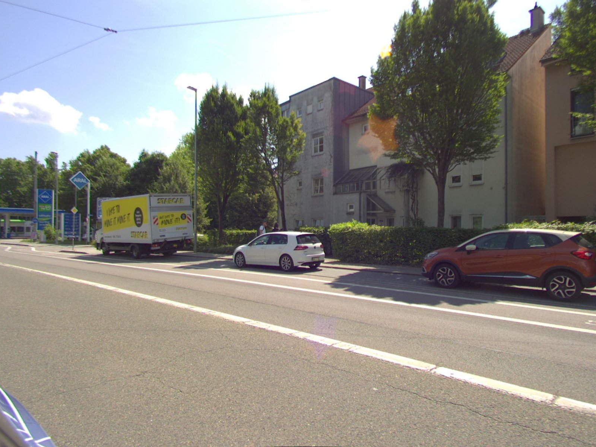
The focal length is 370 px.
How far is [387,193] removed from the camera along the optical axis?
23.0 m

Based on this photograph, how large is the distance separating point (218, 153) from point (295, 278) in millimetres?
13202

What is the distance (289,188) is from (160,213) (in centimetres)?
1060

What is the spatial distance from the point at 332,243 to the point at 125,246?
13.1 meters

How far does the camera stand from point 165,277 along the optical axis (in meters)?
12.3

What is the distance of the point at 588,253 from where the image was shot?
7.87m

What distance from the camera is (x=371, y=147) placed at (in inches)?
940

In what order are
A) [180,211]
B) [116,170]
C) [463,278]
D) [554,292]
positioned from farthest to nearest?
[116,170], [180,211], [463,278], [554,292]

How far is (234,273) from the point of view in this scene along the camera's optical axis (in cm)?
1385

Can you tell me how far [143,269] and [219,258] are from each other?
569 cm

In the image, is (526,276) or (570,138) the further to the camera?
(570,138)

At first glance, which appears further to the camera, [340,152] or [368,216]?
[340,152]

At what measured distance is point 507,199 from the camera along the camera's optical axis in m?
17.6

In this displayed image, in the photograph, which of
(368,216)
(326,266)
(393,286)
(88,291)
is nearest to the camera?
(88,291)

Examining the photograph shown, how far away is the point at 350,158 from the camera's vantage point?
25325 mm

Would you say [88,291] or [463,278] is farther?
[463,278]

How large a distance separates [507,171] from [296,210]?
14.1m

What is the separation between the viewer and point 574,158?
621 inches

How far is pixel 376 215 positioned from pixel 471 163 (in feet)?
21.5

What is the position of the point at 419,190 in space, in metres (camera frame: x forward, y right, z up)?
(21.24, 7.01, 1.84)

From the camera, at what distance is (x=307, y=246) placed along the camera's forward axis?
13.5m

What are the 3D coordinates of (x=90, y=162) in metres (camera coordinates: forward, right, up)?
(65.70, -36.18, 10.41)

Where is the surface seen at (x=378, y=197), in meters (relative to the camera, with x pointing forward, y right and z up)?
(23.43, 5.12, 1.58)
